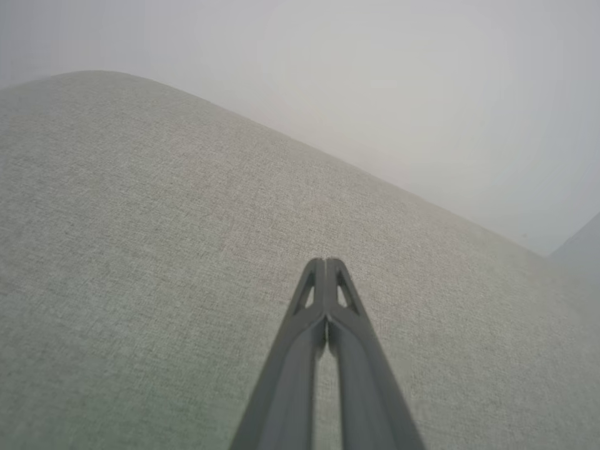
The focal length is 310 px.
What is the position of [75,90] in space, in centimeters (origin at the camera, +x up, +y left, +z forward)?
(15.0, 25.1, 35.2)

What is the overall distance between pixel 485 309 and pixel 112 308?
1.003 ft

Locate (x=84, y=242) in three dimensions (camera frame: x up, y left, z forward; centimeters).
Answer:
(-1.1, 13.7, 20.5)

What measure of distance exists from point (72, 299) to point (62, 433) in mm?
67

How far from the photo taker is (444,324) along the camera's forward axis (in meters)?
0.25

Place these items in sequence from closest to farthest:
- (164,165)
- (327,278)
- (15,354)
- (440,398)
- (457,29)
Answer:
(327,278)
(15,354)
(440,398)
(164,165)
(457,29)

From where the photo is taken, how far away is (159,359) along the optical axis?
17.0 centimetres

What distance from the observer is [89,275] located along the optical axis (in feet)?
0.62

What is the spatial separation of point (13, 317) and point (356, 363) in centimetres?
18.5

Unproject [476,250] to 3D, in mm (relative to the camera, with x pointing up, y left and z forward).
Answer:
(-33, -226, 374)

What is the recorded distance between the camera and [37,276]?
181mm

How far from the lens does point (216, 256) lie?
0.23 metres

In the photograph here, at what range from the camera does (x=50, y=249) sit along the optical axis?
0.20 metres

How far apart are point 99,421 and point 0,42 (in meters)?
0.80

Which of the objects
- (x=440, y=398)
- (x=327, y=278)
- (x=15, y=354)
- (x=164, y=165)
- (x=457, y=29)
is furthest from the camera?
(x=457, y=29)

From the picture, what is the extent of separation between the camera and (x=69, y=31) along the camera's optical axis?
593 millimetres

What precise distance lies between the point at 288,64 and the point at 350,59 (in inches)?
4.64

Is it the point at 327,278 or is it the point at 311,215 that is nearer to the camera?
the point at 327,278

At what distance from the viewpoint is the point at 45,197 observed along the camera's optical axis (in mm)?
222

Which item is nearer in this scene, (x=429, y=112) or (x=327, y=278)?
(x=327, y=278)

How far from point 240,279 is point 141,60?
23.23 inches

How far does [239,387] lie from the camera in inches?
6.85

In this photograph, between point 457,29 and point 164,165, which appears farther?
point 457,29
